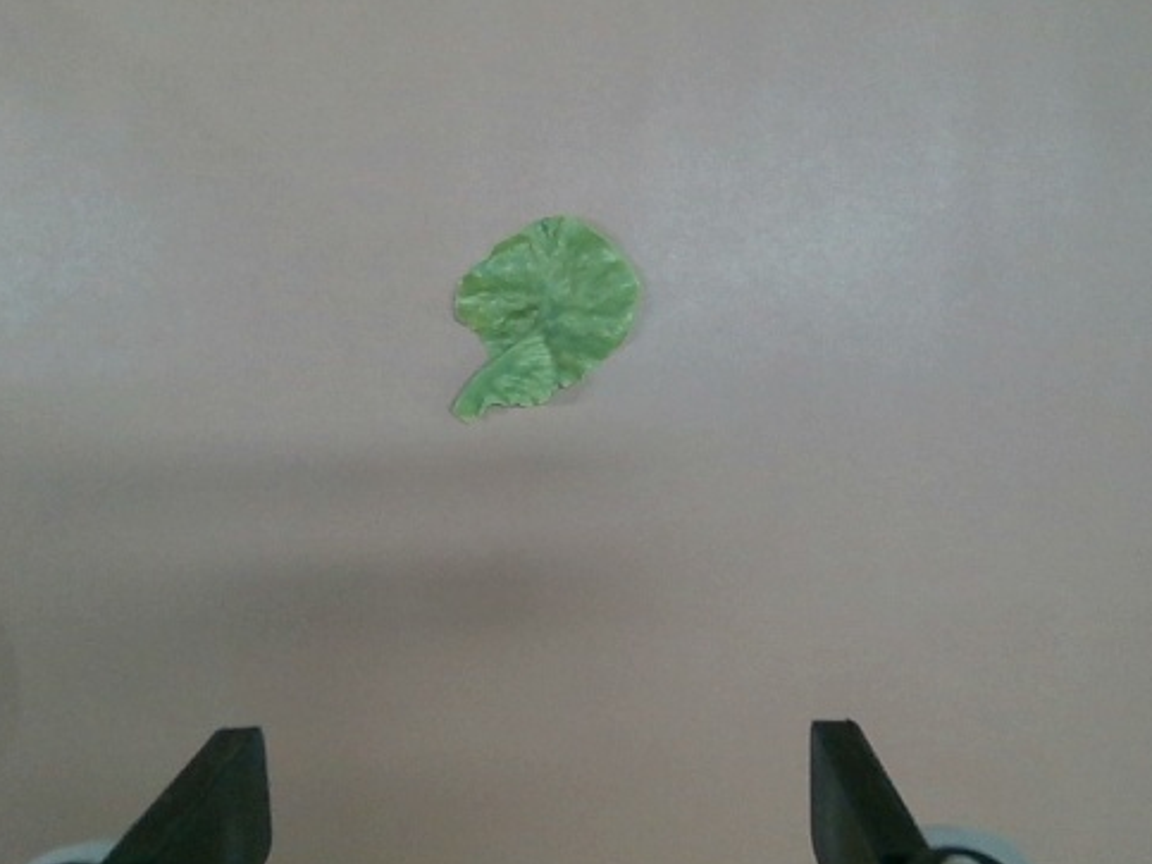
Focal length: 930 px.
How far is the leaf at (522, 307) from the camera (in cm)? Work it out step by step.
True size ≈ 9.8 cm
Edge pixels: (489, 256), (570, 382)
Apparent size = √((570 - 489)² + (382 - 256)²) = 150 px
Depth = focal length · true size / apparent size = 930 · 9.8 / 150 = 60.8 cm
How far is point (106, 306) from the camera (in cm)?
61.5
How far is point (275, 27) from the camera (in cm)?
59.7
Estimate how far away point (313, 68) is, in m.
0.598
